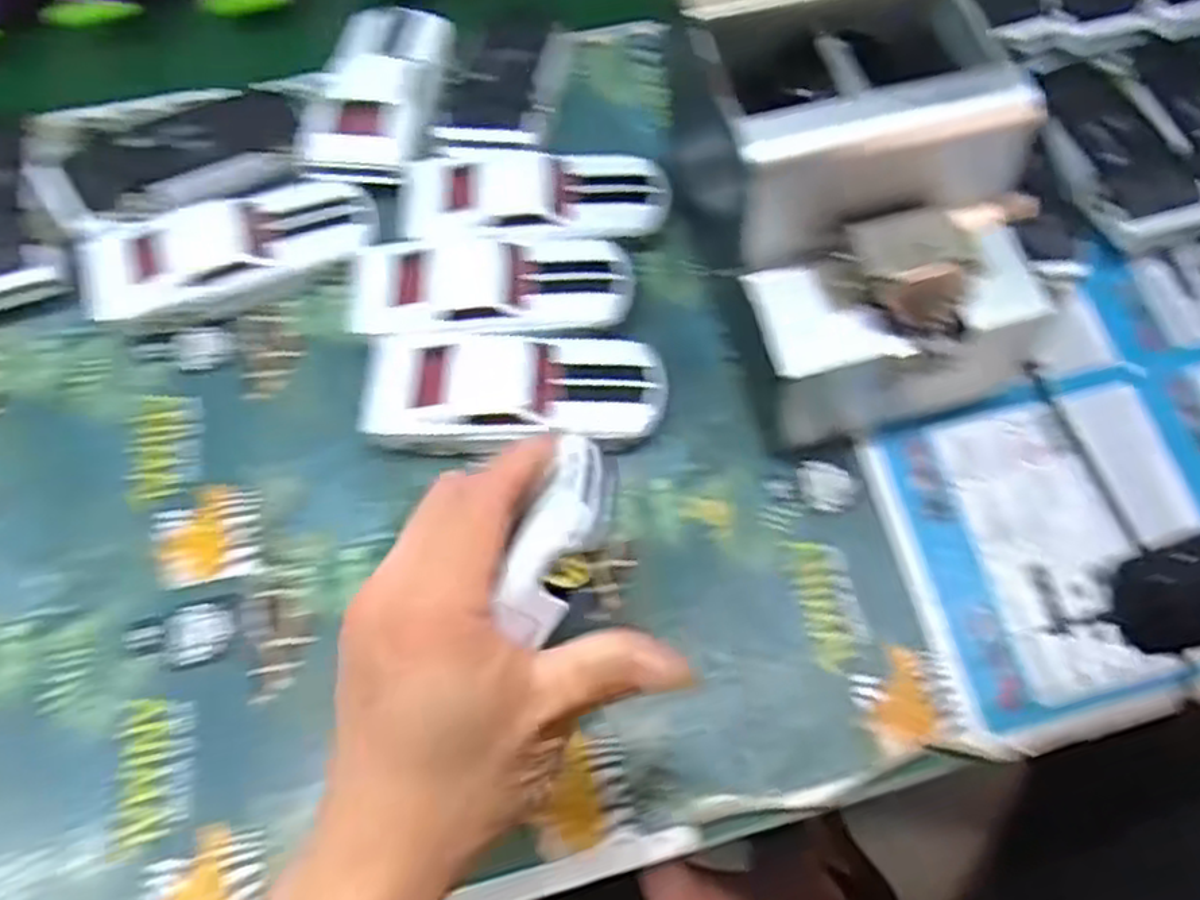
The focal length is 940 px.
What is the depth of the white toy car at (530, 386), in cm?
44.3
